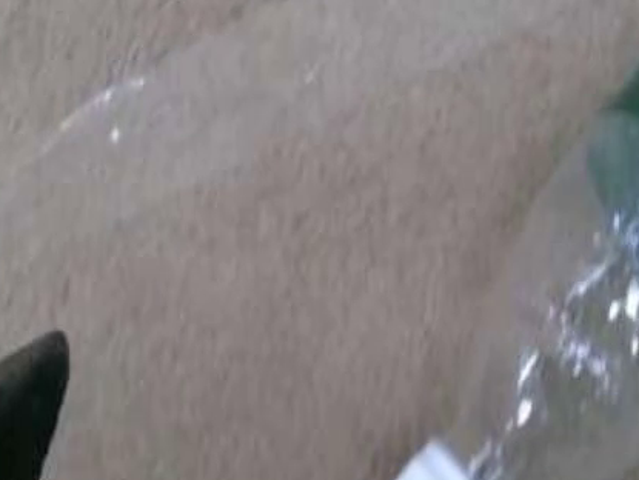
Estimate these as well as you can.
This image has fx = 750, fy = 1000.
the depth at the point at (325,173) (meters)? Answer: 0.242 m
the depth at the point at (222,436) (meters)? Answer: 0.218 m
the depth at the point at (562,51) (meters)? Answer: 0.242 m
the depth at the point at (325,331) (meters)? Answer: 0.223 m
